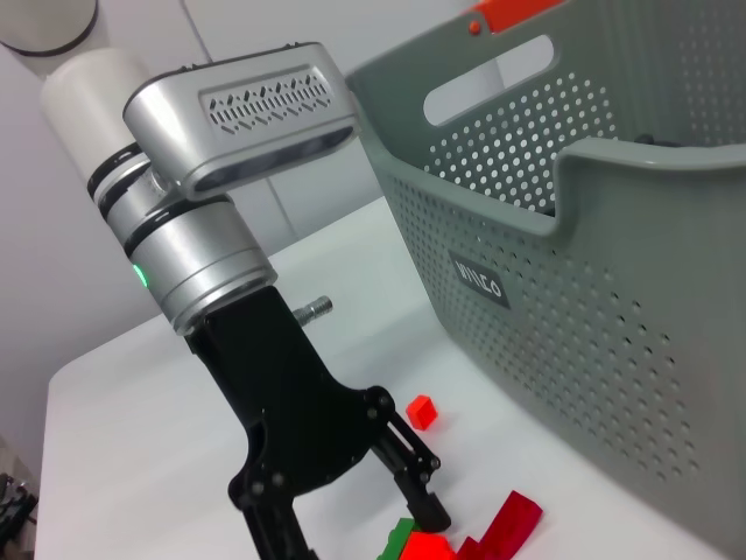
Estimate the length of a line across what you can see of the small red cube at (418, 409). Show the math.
Real size ≈ 2.0 cm
Edges: (410, 401), (433, 424)
Apparent size = √((433 - 410)² + (424 - 401)²) = 33 px
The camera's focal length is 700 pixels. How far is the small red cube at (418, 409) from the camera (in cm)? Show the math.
Distance = focal length · real size / apparent size = 700 · 2.0 / 33 = 42.4 cm
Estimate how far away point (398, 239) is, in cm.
66.7
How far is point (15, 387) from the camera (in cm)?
75.7
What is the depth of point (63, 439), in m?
0.587
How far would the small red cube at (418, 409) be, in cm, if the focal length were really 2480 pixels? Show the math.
Distance = focal length · real size / apparent size = 2480 · 2.0 / 33 = 150.3 cm
